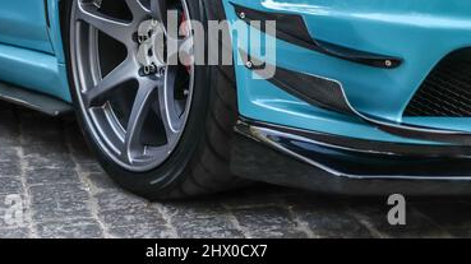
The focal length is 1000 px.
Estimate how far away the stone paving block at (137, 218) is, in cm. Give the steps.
Edges: (101, 218), (164, 218)
True span ≈ 20.6 cm
Apparent span = 164 - 101 = 63 px
Depth = focal length * true span / apparent span = 1000 * 20.6 / 63 = 327.0 cm
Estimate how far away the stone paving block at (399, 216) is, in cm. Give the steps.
Edges: (350, 199), (451, 235)
True span ≈ 34.4 cm
Apparent span = sqrt((451 - 350)^2 + (235 - 199)^2) = 107 px
Depth = focal length * true span / apparent span = 1000 * 34.4 / 107 = 321.5 cm
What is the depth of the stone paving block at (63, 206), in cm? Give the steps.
Edges: (28, 205), (87, 202)
True span ≈ 20.0 cm
Apparent span = sqrt((87 - 28)^2 + (205 - 202)^2) = 59 px
Depth = focal length * true span / apparent span = 1000 * 20.0 / 59 = 339.0 cm
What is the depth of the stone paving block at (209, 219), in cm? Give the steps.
Edges: (161, 207), (247, 236)
True span ≈ 28.6 cm
Apparent span = sqrt((247 - 161)^2 + (236 - 207)^2) = 91 px
Depth = focal length * true span / apparent span = 1000 * 28.6 / 91 = 314.3 cm
